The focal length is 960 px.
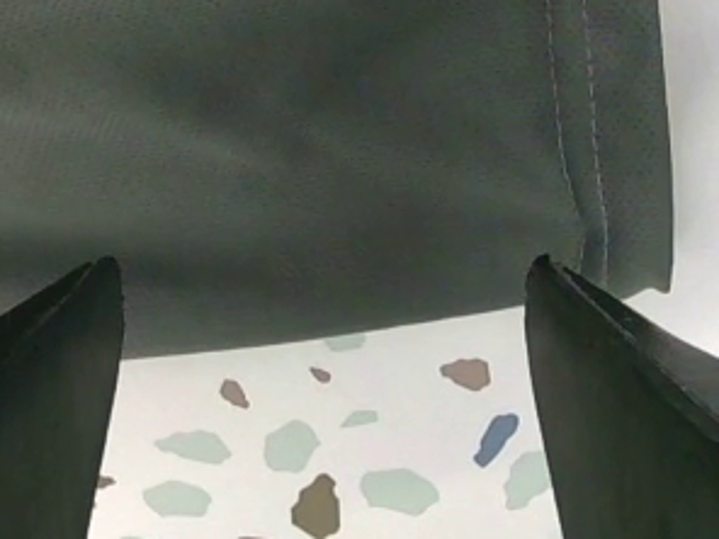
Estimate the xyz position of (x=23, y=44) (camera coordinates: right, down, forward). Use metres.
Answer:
(-0.061, -0.041, 0.168)

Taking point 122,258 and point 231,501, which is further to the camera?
point 231,501

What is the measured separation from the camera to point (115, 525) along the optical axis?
23.7 centimetres

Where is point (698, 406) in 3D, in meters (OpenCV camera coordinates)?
(0.031, 0.013, 0.091)

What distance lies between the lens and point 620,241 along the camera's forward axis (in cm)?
18.2

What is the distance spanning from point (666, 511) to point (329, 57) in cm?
10.7

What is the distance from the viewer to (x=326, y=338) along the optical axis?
0.681 ft

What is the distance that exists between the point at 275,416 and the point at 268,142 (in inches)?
2.68

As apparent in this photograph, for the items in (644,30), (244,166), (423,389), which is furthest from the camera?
(423,389)

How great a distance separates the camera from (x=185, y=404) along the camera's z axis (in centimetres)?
21.7

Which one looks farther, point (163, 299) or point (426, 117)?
point (163, 299)

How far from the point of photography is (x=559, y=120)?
0.582 ft

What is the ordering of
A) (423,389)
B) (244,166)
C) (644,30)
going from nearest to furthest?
(644,30), (244,166), (423,389)

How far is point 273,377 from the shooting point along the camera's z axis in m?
0.213

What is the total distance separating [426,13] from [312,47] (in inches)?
0.85

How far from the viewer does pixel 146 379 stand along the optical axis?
21.3 cm

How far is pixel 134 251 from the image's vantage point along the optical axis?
0.638 ft

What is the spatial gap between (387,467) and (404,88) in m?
0.094

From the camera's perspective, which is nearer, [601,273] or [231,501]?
[601,273]

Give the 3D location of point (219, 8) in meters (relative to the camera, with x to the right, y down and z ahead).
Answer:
(-0.025, -0.047, 0.167)

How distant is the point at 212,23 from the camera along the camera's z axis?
169 mm

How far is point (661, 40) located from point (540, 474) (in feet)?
0.348

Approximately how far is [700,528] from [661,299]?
124mm
